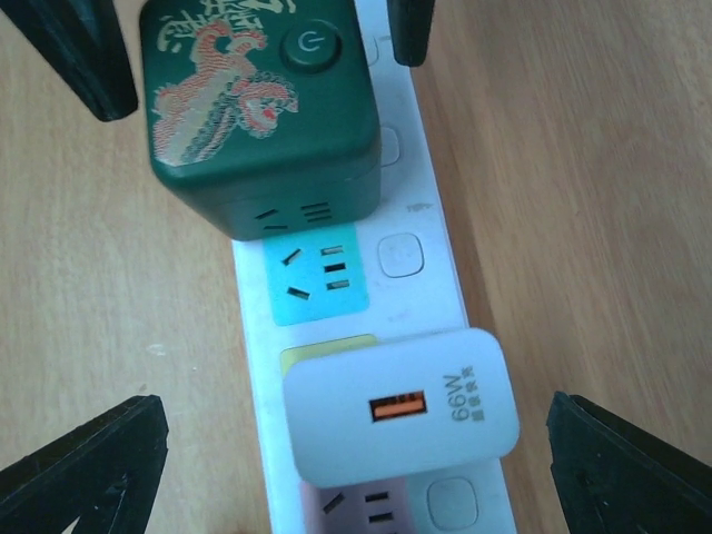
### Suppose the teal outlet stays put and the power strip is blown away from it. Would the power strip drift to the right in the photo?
yes

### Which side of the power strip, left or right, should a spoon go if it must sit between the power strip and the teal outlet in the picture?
left

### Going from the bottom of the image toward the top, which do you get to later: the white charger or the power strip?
the power strip

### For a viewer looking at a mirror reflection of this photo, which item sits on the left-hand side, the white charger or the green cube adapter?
the white charger

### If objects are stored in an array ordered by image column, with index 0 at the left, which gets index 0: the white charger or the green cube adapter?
the green cube adapter

